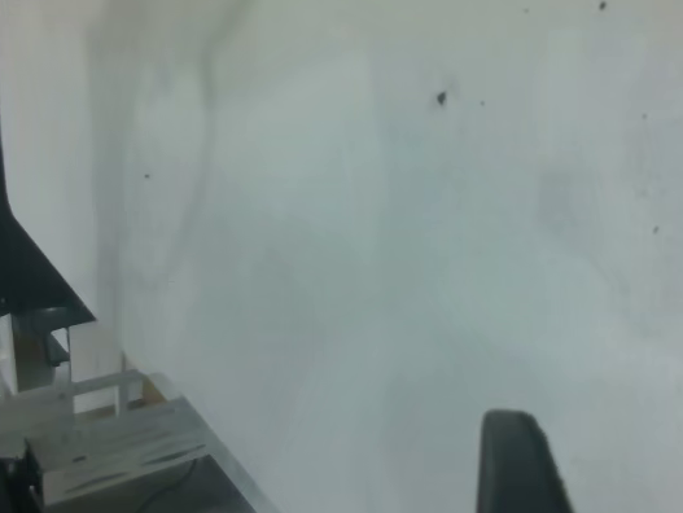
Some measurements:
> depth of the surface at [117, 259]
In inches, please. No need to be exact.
23 inches.
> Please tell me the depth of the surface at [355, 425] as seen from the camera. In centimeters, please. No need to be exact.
34 centimeters.
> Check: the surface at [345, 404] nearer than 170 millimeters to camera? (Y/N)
N.
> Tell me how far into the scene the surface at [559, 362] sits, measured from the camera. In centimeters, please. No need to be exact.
24 centimeters.
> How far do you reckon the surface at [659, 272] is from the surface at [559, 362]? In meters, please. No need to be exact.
0.05 meters.
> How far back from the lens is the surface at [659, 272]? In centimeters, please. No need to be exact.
21 centimeters.
